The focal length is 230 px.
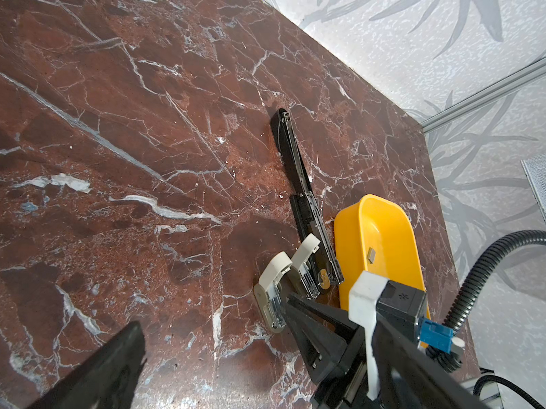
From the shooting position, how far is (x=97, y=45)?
0.861ft

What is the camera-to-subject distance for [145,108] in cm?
27.8

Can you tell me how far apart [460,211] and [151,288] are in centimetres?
90.6

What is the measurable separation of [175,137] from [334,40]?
53.9cm

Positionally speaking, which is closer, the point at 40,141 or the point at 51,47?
the point at 40,141

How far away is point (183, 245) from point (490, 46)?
0.90 metres

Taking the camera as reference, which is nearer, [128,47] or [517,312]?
[128,47]

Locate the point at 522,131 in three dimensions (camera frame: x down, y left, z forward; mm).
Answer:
(-196, -706, 705)

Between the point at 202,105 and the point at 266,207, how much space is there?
0.17 meters

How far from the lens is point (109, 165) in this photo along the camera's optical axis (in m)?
0.24

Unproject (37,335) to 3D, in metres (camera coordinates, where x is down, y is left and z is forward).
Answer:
(0.101, 0.193, 0.176)

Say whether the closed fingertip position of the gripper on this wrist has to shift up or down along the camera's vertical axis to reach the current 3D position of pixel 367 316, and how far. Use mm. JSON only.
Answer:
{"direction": "down", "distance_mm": 27}

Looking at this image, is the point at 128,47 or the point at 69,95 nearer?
the point at 69,95

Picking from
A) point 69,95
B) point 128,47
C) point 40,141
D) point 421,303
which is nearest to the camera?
point 421,303

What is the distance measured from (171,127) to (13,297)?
0.22 metres

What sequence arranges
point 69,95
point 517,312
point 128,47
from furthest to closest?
point 517,312 > point 128,47 > point 69,95

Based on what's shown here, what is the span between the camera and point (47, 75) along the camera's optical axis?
0.737 ft

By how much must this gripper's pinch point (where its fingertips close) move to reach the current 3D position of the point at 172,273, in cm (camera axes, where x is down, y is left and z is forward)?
(2.2, 10.4, 15.4)

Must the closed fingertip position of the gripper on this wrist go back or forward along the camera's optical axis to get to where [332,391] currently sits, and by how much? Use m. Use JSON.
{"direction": "forward", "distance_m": 0.117}

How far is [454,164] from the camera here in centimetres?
81.4

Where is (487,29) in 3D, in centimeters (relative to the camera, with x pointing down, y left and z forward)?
(-41.0, -53.4, 61.3)

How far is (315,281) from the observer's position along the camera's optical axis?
360 mm

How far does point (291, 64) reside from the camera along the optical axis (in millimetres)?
488

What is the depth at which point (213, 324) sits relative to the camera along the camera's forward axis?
26.1cm

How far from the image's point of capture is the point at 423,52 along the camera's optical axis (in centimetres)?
66.1

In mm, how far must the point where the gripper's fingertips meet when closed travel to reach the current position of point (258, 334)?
221
